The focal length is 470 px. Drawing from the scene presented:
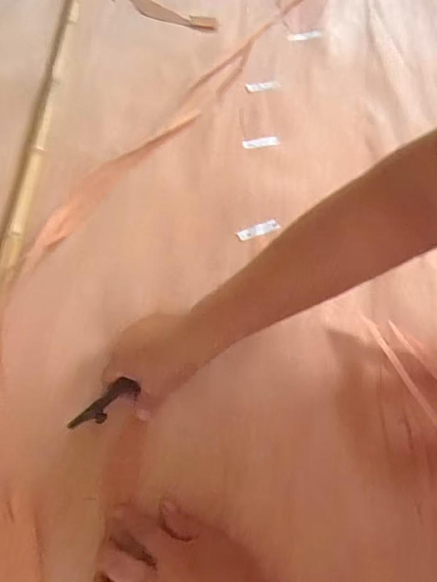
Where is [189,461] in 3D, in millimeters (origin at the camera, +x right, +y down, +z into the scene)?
(-25, 151, 442)

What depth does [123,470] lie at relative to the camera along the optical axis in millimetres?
448

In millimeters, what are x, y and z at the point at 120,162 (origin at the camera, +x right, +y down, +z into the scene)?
(-122, -162, 583)

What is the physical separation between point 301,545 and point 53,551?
20.6 cm

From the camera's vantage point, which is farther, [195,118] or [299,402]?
[195,118]

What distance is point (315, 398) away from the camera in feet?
1.50

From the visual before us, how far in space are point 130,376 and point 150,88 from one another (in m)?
0.41

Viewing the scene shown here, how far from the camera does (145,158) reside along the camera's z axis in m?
0.58

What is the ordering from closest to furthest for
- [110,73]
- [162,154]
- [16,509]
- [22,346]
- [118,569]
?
[118,569]
[16,509]
[22,346]
[162,154]
[110,73]

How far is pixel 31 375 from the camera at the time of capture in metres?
0.48

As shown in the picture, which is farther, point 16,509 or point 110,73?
point 110,73

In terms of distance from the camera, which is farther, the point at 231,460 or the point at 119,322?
the point at 119,322

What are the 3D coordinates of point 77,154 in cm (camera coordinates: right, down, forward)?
(-18.2, -17.7, 60.0)

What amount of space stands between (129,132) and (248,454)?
417 mm

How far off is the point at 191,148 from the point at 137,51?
0.23 meters

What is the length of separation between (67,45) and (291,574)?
72.1cm

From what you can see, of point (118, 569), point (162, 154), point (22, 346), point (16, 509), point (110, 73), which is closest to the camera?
point (118, 569)

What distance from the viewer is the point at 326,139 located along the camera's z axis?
58.9 centimetres

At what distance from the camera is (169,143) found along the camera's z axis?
593mm

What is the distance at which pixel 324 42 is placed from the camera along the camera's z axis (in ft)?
2.17

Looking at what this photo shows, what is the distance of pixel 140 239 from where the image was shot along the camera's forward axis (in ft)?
1.73

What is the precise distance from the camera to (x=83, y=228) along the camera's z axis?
1.772 ft

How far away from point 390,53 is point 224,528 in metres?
0.64
